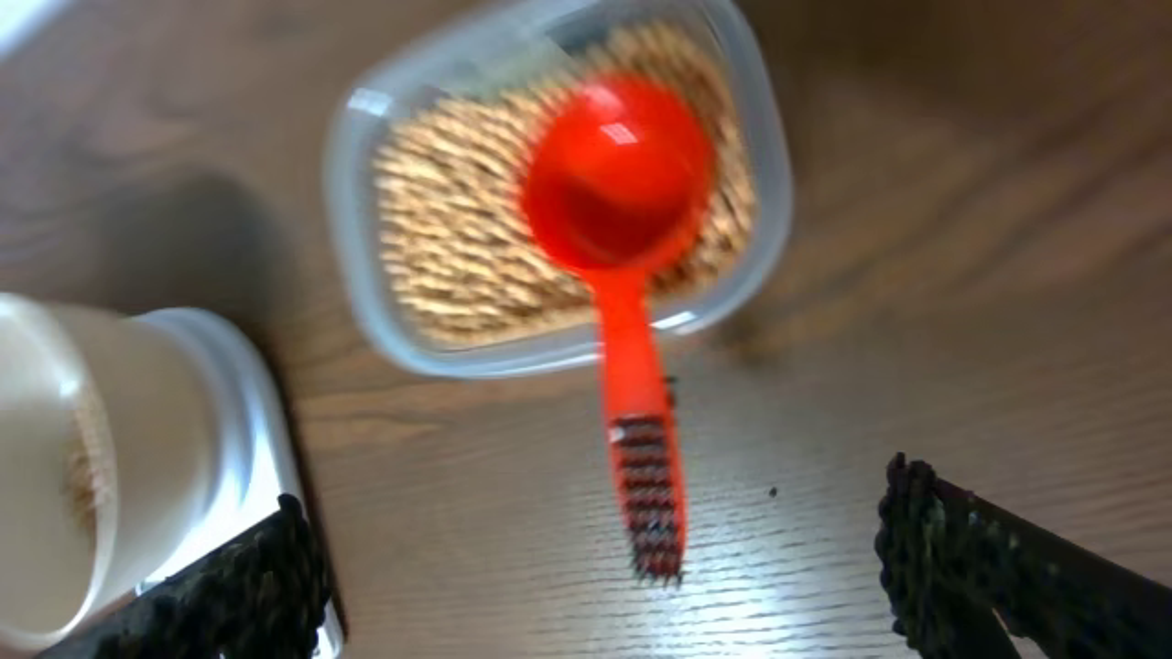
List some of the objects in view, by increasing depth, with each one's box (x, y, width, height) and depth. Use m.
1. red plastic scoop: [522, 77, 192, 470], 0.198 m
2. clear plastic container: [324, 0, 469, 379], 0.204 m
3. white cup: [0, 295, 216, 357], 0.271 m

